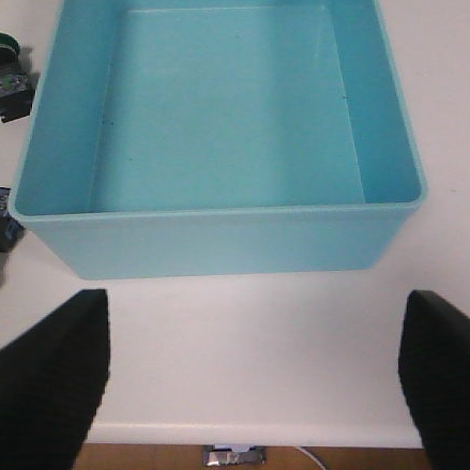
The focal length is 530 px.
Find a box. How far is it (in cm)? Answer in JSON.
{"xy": [220, 122], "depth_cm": 46.3}
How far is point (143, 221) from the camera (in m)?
0.303
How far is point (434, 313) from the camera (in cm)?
10.2
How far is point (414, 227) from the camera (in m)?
0.417
